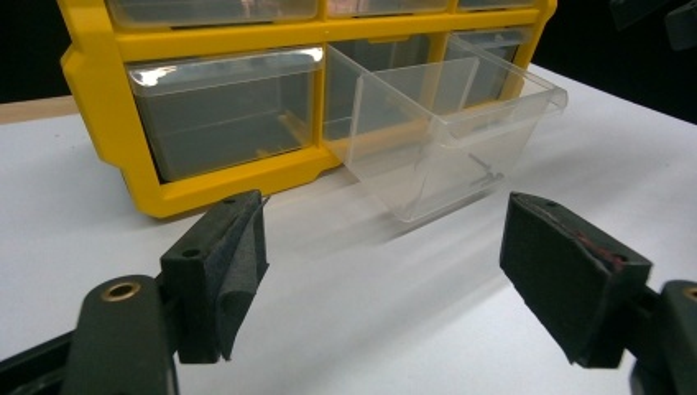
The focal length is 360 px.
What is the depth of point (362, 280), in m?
0.22
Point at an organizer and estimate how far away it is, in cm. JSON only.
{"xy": [230, 91], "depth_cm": 22.6}
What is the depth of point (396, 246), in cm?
25.0
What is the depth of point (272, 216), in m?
0.26
